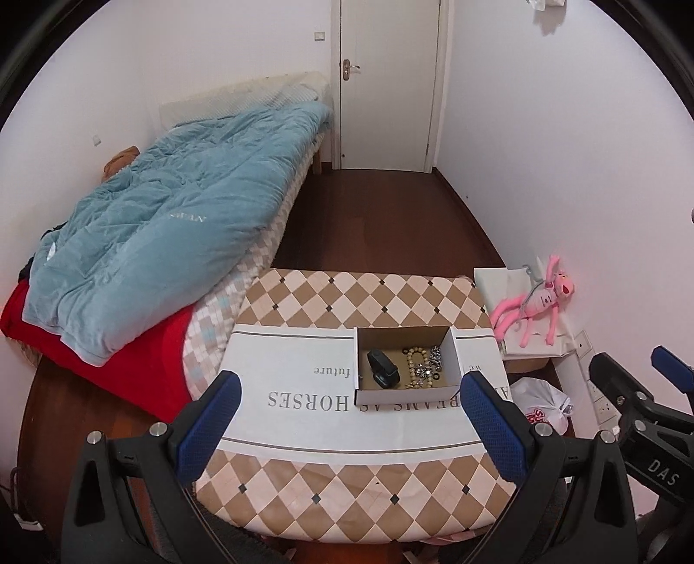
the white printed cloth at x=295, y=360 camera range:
49.4 cm
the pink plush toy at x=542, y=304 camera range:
81.4 cm
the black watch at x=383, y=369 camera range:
43.3 cm
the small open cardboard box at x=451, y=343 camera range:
44.9 cm
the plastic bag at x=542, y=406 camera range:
66.3 cm
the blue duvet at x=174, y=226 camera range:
49.7 cm
